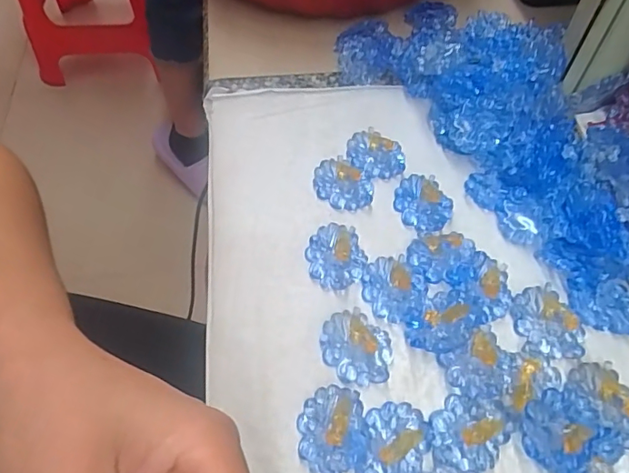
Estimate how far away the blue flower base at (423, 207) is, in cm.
28.8
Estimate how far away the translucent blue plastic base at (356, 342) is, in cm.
24.0
